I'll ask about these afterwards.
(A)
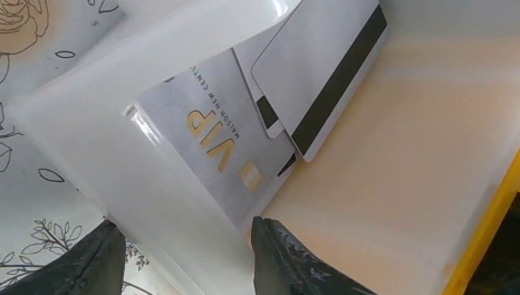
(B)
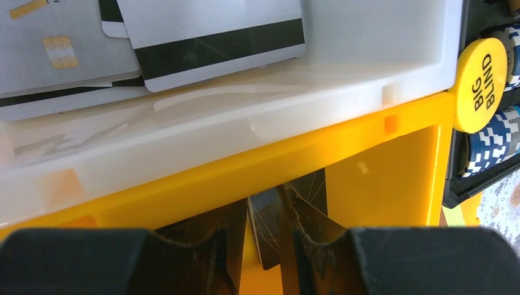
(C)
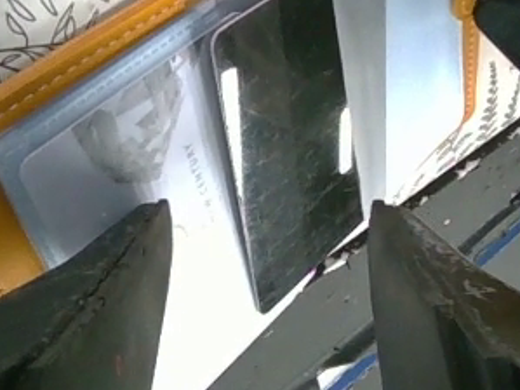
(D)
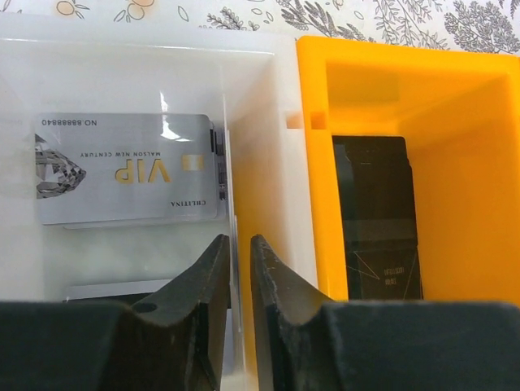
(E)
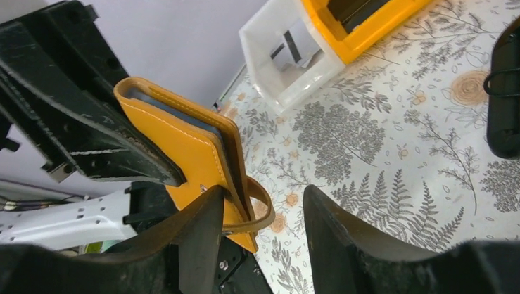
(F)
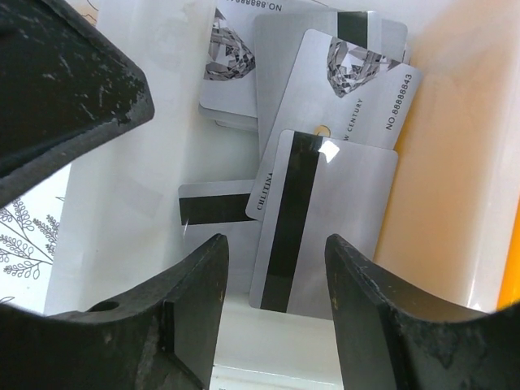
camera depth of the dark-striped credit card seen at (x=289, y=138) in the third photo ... 18 centimetres
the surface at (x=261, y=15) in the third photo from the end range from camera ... 22 centimetres
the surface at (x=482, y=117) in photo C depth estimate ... 27 centimetres
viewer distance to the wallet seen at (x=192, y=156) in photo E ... 15 centimetres
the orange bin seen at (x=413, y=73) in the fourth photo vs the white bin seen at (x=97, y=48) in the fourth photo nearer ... the white bin
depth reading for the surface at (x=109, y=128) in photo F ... 7 centimetres
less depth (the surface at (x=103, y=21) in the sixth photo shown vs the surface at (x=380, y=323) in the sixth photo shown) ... the surface at (x=380, y=323) in the sixth photo shown
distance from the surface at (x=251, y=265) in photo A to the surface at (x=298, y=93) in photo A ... 8 centimetres
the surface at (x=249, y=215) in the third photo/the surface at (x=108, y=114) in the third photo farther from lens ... the surface at (x=249, y=215) in the third photo
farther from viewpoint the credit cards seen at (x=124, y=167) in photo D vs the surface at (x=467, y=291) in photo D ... the surface at (x=467, y=291) in photo D
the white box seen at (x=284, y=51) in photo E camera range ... 53 centimetres
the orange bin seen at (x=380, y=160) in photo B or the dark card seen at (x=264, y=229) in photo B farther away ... the dark card
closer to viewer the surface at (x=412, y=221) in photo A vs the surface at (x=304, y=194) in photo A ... the surface at (x=412, y=221) in photo A
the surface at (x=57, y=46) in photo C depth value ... 13 centimetres
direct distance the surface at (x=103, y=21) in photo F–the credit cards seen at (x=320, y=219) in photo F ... 14 centimetres
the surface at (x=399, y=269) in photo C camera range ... 11 centimetres
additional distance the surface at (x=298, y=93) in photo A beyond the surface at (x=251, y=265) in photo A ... 6 centimetres
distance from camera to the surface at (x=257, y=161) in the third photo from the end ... 15 centimetres
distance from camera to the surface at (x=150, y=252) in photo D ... 19 centimetres
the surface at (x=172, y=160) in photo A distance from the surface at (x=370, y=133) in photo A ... 12 centimetres
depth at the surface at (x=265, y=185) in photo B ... 7 centimetres
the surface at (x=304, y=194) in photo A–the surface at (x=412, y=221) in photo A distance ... 5 centimetres
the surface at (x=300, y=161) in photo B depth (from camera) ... 7 centimetres
